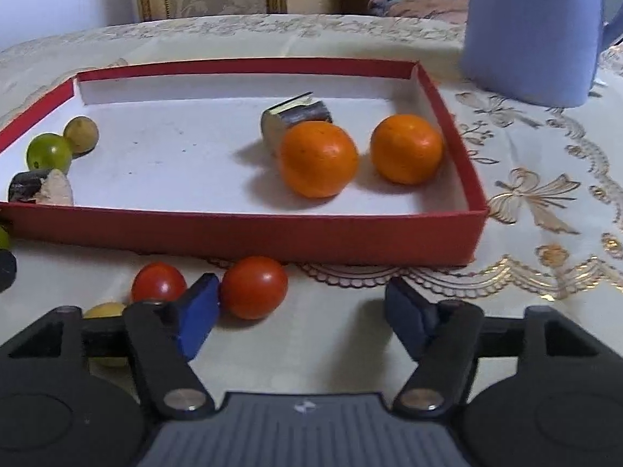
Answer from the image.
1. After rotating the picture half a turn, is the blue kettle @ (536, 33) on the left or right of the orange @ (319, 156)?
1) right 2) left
2
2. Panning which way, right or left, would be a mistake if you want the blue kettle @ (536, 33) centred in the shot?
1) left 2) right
1
